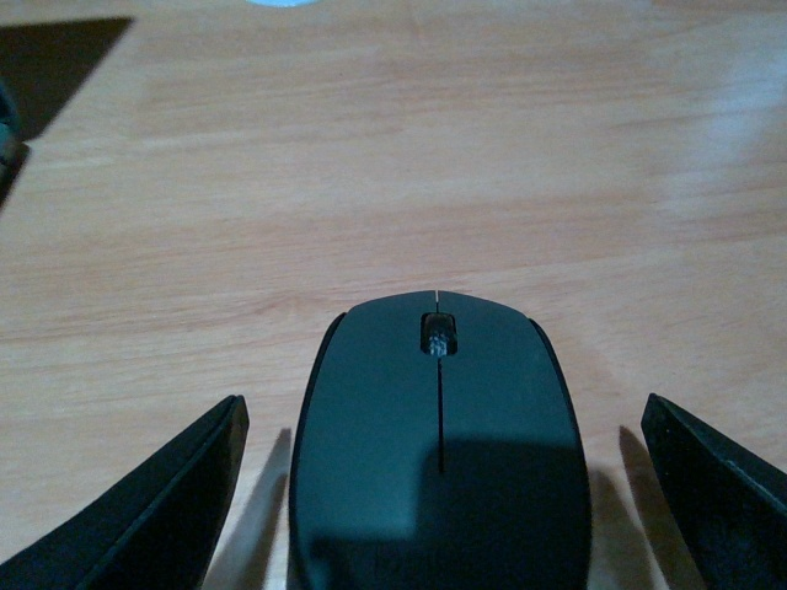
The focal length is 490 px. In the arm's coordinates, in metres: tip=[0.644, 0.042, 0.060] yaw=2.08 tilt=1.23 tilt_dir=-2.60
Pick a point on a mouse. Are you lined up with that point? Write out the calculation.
Mouse: at (438, 450)
Where the gripper would land if lowered vertically: (432, 410)
Offset right in the picture ≈ 0.000 m
Offset up in the picture ≈ -0.012 m
Picture right, in the arm's axes = (cos(yaw), sin(yaw)) = (cos(2.08), sin(2.08)) = (-0.487, 0.873)
Picture up, in the arm's axes = (-sin(yaw), cos(yaw)) = (-0.873, -0.487)
Move = offset right × picture right + offset up × picture up = 0.000 × (-0.487, 0.873) + (-0.012) × (-0.873, -0.487) = (0.010, 0.006) m
New position = tip + move = (0.644, 0.042) + (0.010, 0.006) = (0.654, 0.048) m
Distance to move = √(0.010² + 0.006²) = 0.012 m
Lined up (within 0.02 m)? 0.012 < 0.02, so yes
